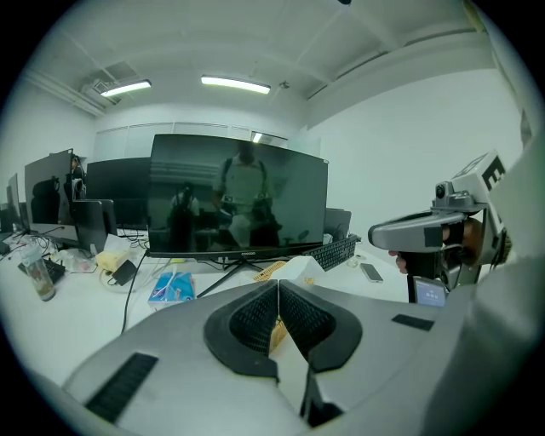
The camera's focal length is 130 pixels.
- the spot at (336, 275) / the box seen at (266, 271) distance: 340 mm
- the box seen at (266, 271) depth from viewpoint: 342 mm
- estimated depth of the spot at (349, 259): 639 mm
